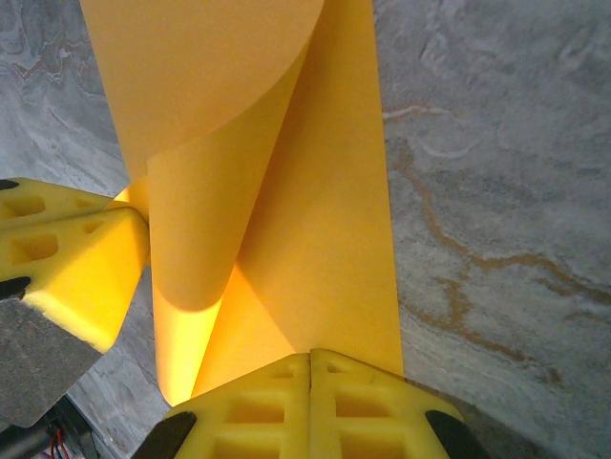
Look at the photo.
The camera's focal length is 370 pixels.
Query: Can you see whether the spot at <493, 295> or the spot at <286, 304> is farther from the camera? Answer in a sentence.
Result: Out of the spot at <493, 295> and the spot at <286, 304>, the one further from the camera is the spot at <286, 304>.
Query: which is deeper the spot at <129, 115> or the spot at <405, 251>
Answer in a sentence.
Result: Of the spot at <129, 115> and the spot at <405, 251>, the one farther from the camera is the spot at <129, 115>.
Query: What depth does the camera see the spot at <271, 310> at? Answer in a sentence.
Result: Along the camera's viewing axis, the spot at <271, 310> is 9.7 cm out.
Query: In three-dimensional space, how far apart are the spot at <405, 251> and the spot at <271, 310>? Answer in a sentence.
Result: The spot at <405, 251> and the spot at <271, 310> sit about 4.3 cm from each other.
